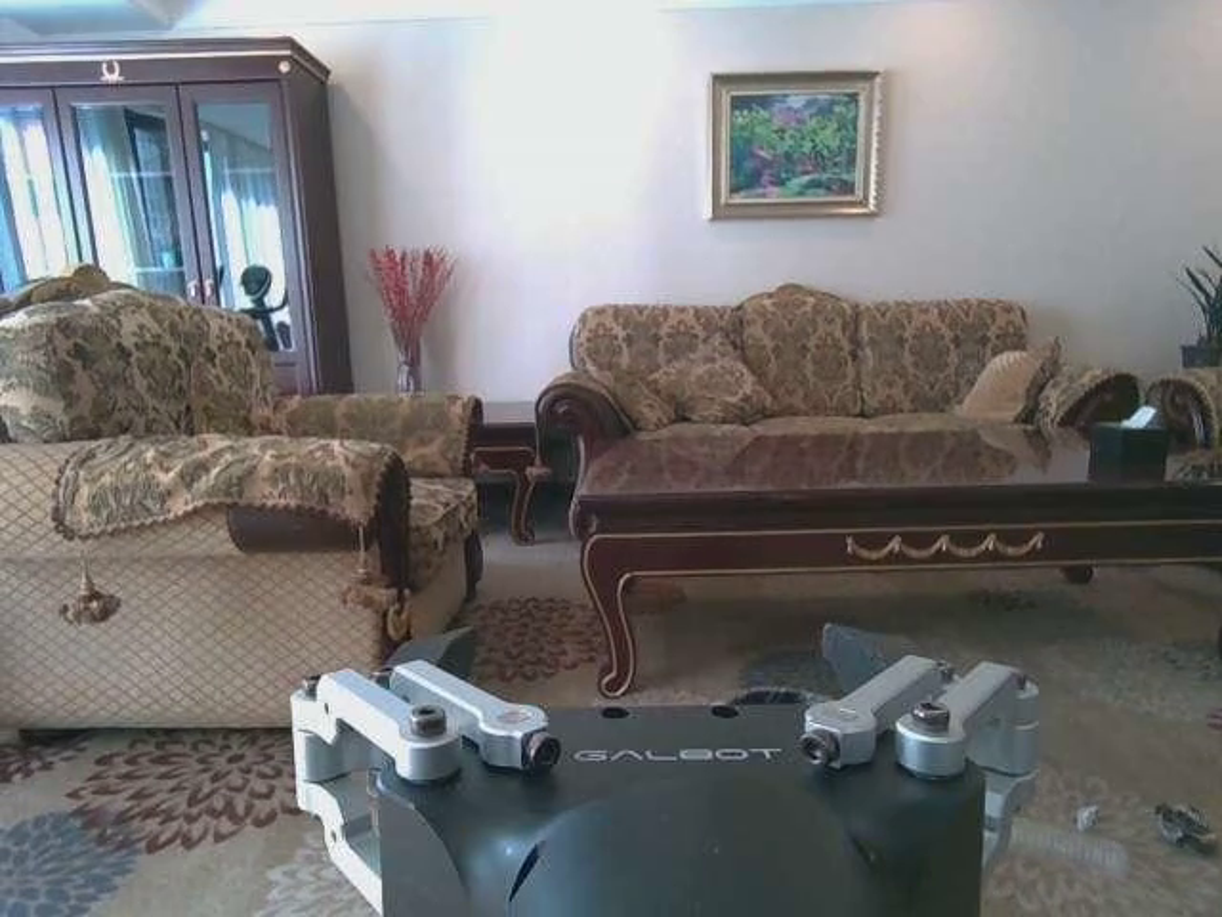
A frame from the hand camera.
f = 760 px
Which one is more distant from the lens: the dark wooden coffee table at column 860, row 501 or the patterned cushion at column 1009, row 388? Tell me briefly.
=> Looks like the patterned cushion.
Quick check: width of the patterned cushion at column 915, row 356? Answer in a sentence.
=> I'd say 58.2 centimetres.
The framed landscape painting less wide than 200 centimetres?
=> Yes.
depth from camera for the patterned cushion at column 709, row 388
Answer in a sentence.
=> The depth is 320.1 centimetres.
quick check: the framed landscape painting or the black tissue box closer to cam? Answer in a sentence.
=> It looks like the black tissue box is nearer.
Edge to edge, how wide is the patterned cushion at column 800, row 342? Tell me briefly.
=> Something like 51.1 centimetres.
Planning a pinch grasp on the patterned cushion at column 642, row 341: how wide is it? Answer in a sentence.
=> I'd put it at 29.3 centimetres.
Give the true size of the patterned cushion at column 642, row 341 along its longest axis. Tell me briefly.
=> 75.8 centimetres.
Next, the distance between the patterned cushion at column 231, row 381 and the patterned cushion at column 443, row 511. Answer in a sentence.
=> It's about 73.6 centimetres.
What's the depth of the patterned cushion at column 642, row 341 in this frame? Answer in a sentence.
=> That's 339.5 centimetres.
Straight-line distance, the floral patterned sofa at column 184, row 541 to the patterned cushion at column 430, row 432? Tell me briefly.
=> Somewhere around 95.9 centimetres.
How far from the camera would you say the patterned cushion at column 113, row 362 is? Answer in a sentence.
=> I'd say 162.0 centimetres.
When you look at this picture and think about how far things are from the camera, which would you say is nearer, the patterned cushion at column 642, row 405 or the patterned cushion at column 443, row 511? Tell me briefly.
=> Closer: the patterned cushion at column 443, row 511
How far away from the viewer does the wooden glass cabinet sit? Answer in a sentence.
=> The camera is 319.5 centimetres from the wooden glass cabinet.
